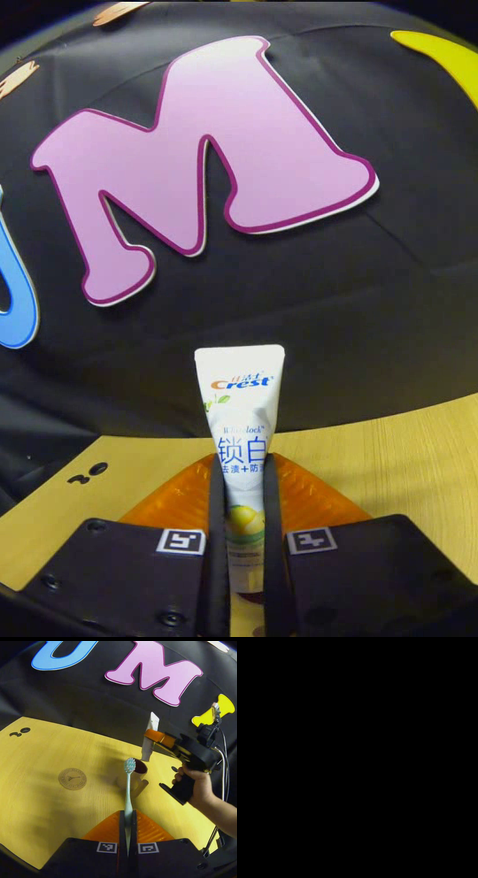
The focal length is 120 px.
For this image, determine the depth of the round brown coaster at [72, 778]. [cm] Around 34.7 cm
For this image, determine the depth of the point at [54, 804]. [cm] Around 25.4 cm
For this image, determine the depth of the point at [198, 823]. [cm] Around 30.2 cm
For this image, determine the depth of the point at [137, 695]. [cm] Around 42.6 cm
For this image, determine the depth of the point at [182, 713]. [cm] Around 48.4 cm
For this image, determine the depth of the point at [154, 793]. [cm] Around 42.6 cm
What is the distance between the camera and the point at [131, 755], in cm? Around 59.8 cm
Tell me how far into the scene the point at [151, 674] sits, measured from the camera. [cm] Around 33.9 cm
